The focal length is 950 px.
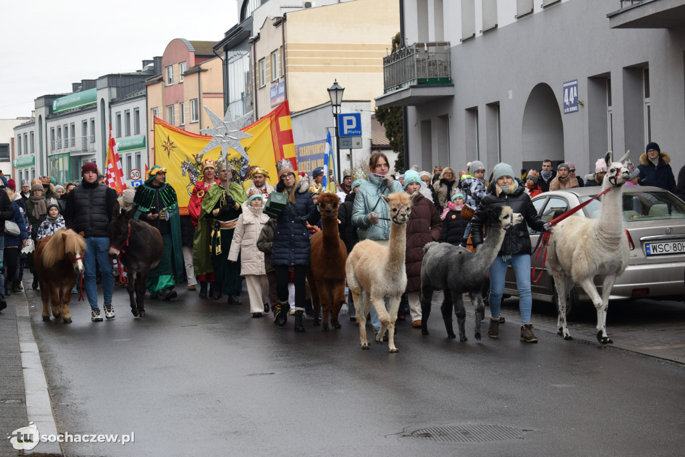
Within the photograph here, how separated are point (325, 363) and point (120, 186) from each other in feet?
56.6

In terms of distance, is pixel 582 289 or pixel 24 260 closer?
pixel 582 289

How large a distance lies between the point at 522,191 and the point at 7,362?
5.98m

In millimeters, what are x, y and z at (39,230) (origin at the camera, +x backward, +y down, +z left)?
(-17328, 43, 5547)

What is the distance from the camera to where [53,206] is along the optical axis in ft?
56.0

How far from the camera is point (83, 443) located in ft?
22.2

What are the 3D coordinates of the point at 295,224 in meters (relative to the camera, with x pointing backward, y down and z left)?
(-12.52, -0.06, 0.62)

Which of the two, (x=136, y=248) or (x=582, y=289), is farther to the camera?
(x=136, y=248)

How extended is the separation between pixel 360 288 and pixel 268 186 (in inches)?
246

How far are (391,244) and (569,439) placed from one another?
13.7ft

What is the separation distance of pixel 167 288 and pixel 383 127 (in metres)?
27.1

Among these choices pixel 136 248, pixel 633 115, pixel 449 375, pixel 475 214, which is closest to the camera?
pixel 449 375

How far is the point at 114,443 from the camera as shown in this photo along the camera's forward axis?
675 cm

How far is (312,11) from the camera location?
48.8m

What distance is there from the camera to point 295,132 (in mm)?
45906

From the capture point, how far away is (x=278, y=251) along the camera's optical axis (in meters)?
12.4

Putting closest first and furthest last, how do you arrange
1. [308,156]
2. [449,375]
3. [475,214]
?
1. [449,375]
2. [475,214]
3. [308,156]

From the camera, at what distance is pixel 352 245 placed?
13719mm

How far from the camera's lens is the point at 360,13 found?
4981cm

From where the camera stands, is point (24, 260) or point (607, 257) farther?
point (24, 260)

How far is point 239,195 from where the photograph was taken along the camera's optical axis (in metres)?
16.5

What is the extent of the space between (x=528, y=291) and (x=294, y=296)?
3.45 metres

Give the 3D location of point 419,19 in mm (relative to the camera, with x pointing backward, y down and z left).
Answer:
(-29969, -6632, -2443)
